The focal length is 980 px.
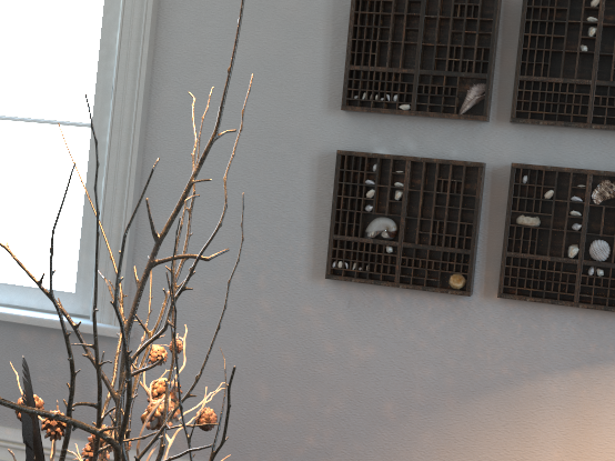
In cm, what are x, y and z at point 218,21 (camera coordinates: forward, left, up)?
(333, 30, 70)

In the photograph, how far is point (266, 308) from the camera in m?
3.27

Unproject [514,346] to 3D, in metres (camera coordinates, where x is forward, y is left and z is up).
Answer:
(3.04, -0.64, -0.36)

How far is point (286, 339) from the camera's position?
3250 millimetres

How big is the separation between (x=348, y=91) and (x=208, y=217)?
639 mm

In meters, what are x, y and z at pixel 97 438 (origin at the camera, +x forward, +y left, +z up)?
(1.02, 0.22, -0.21)

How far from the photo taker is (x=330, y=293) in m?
3.21

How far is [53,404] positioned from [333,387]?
3.37ft

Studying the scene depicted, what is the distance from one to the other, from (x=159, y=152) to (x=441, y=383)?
1.23m

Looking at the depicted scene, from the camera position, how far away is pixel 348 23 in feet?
10.5

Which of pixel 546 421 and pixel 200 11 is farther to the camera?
pixel 200 11

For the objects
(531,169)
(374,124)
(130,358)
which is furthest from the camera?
(374,124)

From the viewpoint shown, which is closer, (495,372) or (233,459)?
(495,372)

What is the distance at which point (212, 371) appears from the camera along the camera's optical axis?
10.9 ft

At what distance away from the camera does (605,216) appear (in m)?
2.95

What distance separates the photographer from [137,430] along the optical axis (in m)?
3.40

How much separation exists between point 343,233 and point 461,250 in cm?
39

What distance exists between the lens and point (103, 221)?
3.43 m

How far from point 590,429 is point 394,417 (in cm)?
60

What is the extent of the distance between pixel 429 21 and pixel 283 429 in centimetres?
140

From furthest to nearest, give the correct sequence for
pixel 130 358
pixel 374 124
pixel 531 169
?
pixel 374 124, pixel 531 169, pixel 130 358

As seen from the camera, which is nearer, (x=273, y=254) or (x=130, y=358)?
(x=130, y=358)

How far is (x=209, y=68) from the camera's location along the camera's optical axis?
334cm
